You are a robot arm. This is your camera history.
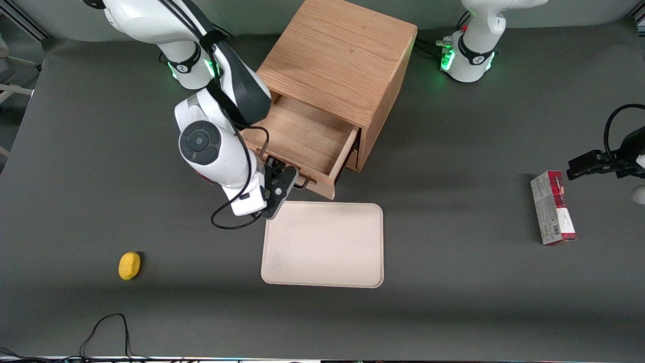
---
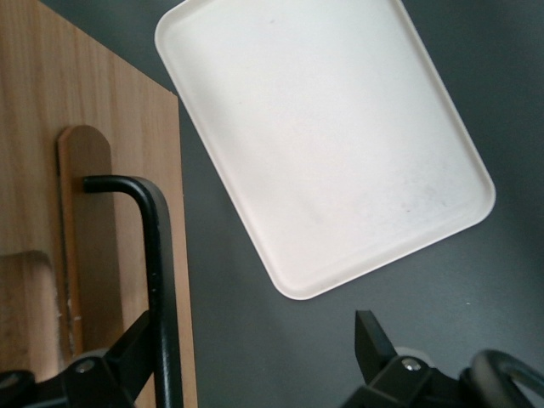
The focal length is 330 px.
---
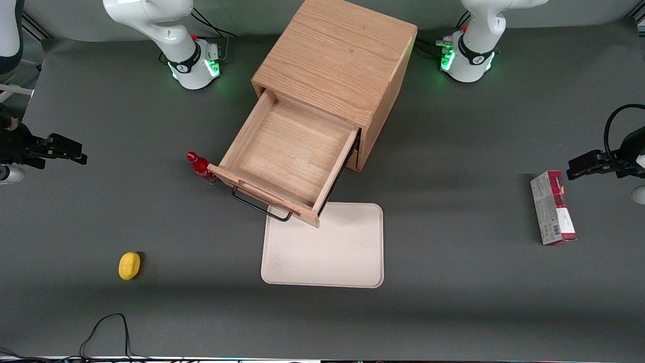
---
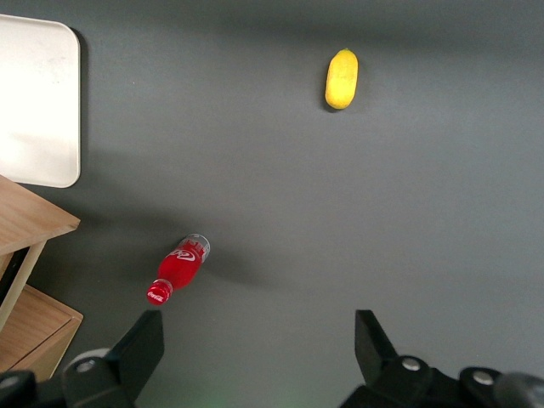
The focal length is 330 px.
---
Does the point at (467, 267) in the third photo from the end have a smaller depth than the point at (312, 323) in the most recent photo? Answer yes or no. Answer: yes
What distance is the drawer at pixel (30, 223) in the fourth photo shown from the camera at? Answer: 36.3 cm
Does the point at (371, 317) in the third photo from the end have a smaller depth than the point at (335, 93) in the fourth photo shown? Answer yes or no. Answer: yes
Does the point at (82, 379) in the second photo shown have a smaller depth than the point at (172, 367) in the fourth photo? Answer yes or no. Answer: yes
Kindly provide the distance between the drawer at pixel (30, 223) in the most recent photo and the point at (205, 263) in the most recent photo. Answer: 30.0 cm
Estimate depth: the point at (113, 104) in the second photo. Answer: 18.2 cm
